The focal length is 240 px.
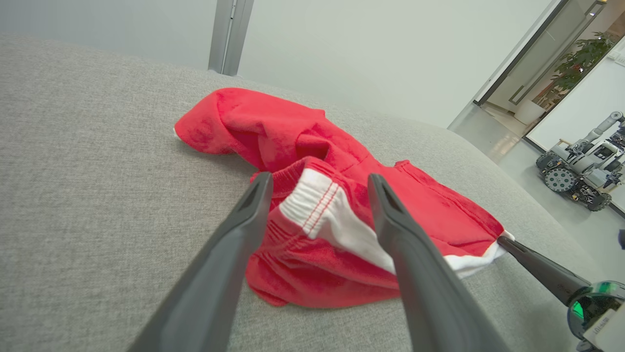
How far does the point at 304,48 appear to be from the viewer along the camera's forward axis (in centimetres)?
64.3

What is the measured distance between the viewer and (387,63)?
0.753 metres

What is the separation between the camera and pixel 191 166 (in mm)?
183

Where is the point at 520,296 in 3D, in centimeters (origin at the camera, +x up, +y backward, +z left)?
(-13.5, -24.0, -22.1)

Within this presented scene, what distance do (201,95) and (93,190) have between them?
157 millimetres

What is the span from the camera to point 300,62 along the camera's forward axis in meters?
0.667

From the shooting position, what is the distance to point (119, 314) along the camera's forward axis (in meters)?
0.108

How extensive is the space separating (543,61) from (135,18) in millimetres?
5066

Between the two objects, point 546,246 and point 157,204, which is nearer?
point 157,204

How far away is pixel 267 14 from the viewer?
56.1cm

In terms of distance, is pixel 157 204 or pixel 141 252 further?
pixel 157 204

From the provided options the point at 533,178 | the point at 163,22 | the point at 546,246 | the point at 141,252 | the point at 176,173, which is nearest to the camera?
the point at 141,252

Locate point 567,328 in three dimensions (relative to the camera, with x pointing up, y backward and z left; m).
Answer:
(-0.179, -0.242, -0.284)

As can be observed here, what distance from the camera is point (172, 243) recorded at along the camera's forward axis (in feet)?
0.456

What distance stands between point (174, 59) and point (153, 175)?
1.733 feet

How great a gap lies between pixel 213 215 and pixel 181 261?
0.118ft

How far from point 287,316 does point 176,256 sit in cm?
7.4

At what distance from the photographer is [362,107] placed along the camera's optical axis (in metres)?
0.844

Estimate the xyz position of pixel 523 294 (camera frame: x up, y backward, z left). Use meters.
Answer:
(-0.136, -0.243, -0.226)

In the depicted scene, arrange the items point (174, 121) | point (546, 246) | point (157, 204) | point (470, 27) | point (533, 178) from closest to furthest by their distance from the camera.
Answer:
point (157, 204) → point (174, 121) → point (546, 246) → point (470, 27) → point (533, 178)

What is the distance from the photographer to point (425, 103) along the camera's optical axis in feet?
3.043

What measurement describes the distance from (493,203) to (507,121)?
4.517 meters

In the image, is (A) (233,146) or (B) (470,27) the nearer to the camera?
(A) (233,146)
